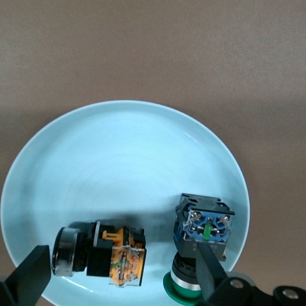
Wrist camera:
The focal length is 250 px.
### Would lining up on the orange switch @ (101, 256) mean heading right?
No

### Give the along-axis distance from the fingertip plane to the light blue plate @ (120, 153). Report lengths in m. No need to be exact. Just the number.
0.03

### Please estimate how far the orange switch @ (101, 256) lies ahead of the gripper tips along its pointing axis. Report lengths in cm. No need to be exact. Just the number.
1

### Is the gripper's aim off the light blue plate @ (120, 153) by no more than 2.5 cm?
No

